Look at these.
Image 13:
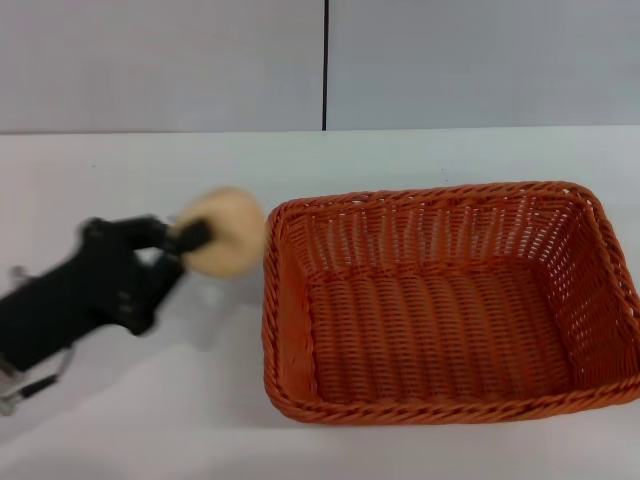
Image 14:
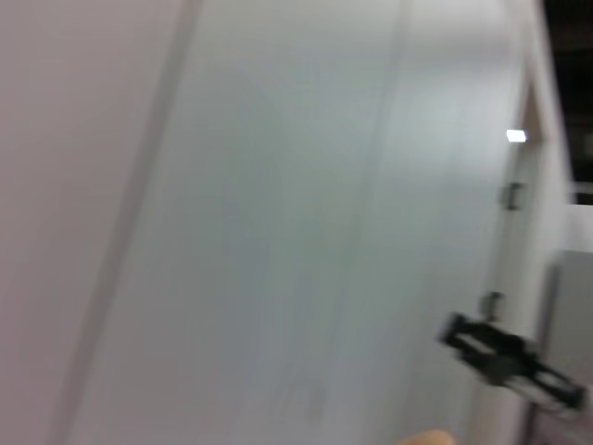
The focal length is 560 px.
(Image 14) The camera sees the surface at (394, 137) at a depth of 760 mm.
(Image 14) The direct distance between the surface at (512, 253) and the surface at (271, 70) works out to 1201 mm.
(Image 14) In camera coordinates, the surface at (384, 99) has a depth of 715 mm.
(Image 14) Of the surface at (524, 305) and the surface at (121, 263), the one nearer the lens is the surface at (121, 263).
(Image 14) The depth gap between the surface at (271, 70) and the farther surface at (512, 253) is 1012 mm.
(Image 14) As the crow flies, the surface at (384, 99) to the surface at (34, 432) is 539 mm.
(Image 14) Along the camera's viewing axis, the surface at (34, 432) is 349 mm out.
